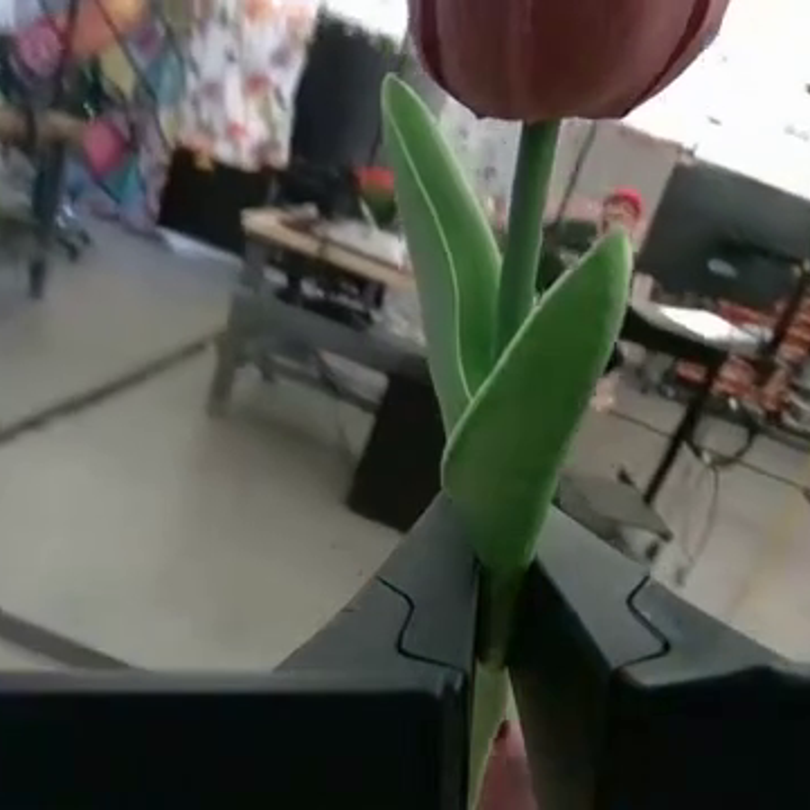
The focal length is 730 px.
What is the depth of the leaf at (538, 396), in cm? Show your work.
True size ≈ 1.1 cm
Endpoints: (489, 378), (582, 413)
Size in the image = √((582 − 489)² + (413 − 378)²) = 99 px
Distance = focal length × true size / size in the image = 730 × 1.1 / 99 = 8.1 cm
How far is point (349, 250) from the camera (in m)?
2.647
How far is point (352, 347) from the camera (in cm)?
277.2
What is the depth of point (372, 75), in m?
4.412
